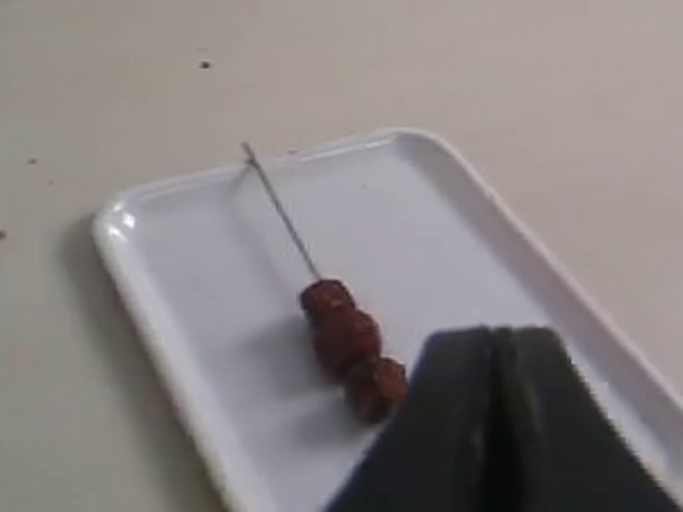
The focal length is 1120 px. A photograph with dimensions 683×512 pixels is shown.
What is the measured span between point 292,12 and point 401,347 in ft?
0.956

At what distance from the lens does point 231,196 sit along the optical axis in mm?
576

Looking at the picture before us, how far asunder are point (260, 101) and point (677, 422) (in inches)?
11.63

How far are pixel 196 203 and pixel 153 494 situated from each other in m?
0.167

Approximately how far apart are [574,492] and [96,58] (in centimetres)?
61.0

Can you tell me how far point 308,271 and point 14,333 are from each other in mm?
128

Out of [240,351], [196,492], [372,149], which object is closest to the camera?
[196,492]

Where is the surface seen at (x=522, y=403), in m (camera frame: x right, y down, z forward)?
(0.016, 0.013, 0.099)

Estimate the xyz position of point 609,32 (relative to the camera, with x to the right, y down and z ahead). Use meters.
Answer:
(0.180, -0.149, 0.733)

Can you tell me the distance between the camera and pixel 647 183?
0.614 m

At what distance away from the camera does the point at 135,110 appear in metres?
0.625

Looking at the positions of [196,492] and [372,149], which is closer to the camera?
[196,492]

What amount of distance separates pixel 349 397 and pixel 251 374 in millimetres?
45

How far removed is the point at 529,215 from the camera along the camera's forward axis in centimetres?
58.7

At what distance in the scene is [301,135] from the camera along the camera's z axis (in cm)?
62.2

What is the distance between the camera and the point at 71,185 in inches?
22.65

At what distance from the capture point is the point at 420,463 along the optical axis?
9.1 centimetres

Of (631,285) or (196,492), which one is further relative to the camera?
(631,285)

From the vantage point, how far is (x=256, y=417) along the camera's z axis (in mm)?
477

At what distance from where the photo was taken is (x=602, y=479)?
8.6cm

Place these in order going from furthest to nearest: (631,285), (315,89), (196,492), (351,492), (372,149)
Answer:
(315,89) > (372,149) > (631,285) > (196,492) > (351,492)

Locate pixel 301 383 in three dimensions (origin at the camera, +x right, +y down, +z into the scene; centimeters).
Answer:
(-1.6, 5.3, 49.1)

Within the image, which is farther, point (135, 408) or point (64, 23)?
point (64, 23)
